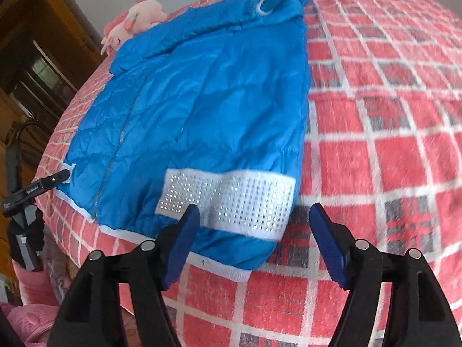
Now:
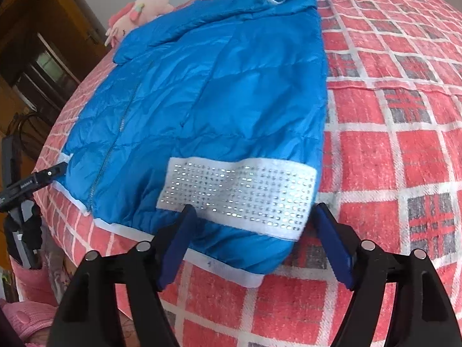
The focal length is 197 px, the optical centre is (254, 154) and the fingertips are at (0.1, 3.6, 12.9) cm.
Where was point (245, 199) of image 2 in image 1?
[233, 206]
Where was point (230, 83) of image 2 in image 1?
[219, 99]
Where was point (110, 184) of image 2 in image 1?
[113, 193]
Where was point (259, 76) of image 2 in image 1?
[245, 92]
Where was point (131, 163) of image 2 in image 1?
[133, 174]
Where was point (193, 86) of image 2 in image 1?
[186, 102]
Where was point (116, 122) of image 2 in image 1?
[116, 134]
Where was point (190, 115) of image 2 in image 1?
[184, 130]
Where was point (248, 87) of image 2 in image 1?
[235, 104]
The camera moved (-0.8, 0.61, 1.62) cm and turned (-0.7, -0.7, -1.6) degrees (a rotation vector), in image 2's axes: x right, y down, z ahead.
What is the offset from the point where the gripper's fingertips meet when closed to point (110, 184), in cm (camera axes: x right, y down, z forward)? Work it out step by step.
Match in image 1: (113, 193)
Lens distortion: too large to triangulate
Estimated depth ≈ 15.2 cm
Right of the camera ≈ -14.1 cm
Down from the camera ≈ 2.9 cm
Offset = (right, down, depth) - fingertips = (-14.1, 2.9, 15.2) - (0.1, 3.6, 12.9) = (-14.2, -0.7, 2.3) cm
Between the fingers? no
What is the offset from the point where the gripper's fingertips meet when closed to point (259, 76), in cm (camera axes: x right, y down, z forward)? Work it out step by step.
Match in image 1: (245, 92)
Lens distortion: too large to triangulate
Estimated depth ≈ 14.2 cm
Right of the camera ≈ 0.4 cm
Down from the camera ≈ -6.0 cm
Offset = (right, down, depth) - fingertips = (0.4, -6.0, 14.2) - (0.1, 3.6, 12.9) = (0.3, -9.6, 1.3) cm
Between the fingers? no
